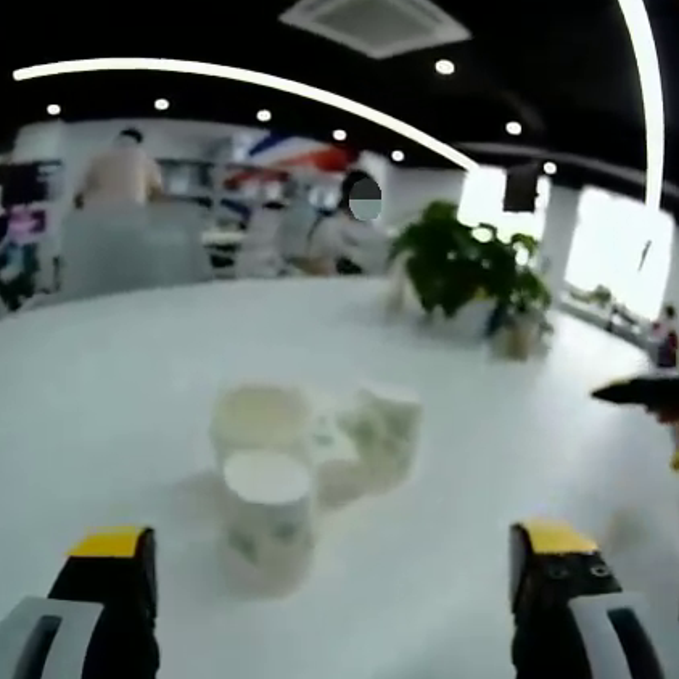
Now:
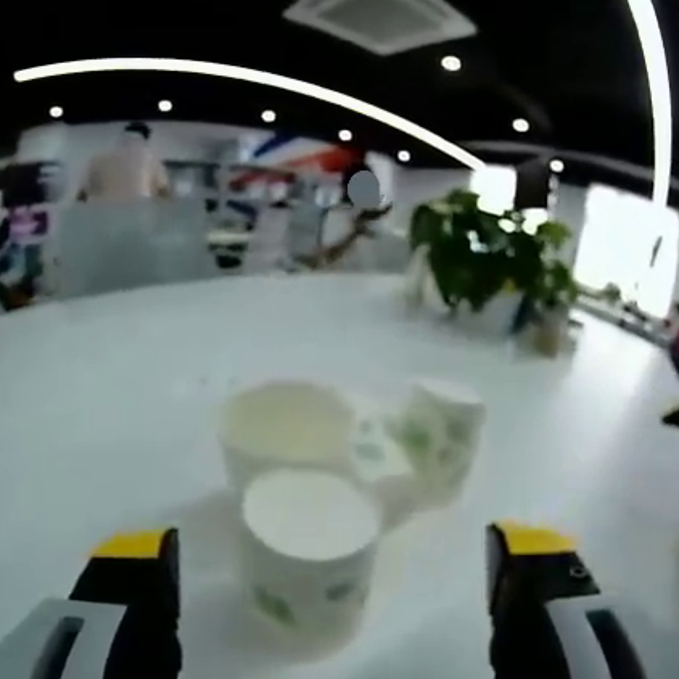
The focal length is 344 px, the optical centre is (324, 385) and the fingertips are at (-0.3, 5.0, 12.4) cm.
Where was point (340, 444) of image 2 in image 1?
[301, 434]
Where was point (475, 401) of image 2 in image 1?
[413, 400]
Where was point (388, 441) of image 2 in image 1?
[339, 432]
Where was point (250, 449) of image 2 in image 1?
[231, 438]
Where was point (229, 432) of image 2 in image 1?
[216, 423]
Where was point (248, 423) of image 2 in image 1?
[231, 419]
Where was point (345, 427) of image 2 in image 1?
[305, 420]
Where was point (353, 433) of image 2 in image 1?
[311, 425]
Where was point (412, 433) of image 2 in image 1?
[361, 427]
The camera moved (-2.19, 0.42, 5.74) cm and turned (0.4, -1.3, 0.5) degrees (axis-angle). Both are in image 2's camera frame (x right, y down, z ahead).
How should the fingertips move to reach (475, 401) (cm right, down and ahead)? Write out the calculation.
In image 1: (413, 400)
Lens distortion: too large to triangulate
Depth by eye ≈ 21.6 cm
Right of the camera ≈ 10.2 cm
Down from the camera ≈ 1.1 cm
From the fingertips = (right, down, depth) − fingertips = (10.2, 1.1, 21.6) − (-0.3, 5.0, 12.4) = (10.5, -3.9, 9.2) cm
Between the fingers? no
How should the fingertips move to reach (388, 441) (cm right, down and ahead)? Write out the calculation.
In image 1: (339, 432)
Lens distortion: small
Without the rotation = (339, 432) rotated by (-0.4, 1.3, -0.5) degrees = (347, 434)
Shift in x = 347 − 388 = -41 px
Pixels from centre = 347 − 324 = 23 px
Depth = (focal length × move right − pixels from centre × move ahead) / shift = (344 × (-2.19) − 23 × 5.74) / (-41) = (-753.36 − 132.02) / (-41) = -885.38 / (-41) = 21.6 cm
Right of the camera = (x − centre x) × depth / focal length = (388 − 324) × 21.6 / 344 = 4.0 cm
Down from the camera = (y − centre y) × depth / focal length = (441 − 385) × 21.6 / 344 = 3.5 cm
From the fingertips = (right, down, depth) − fingertips = (4.0, 3.5, 21.6) − (-0.3, 5.0, 12.4) = (4.3, -1.5, 9.2) cm
Between the fingers? no
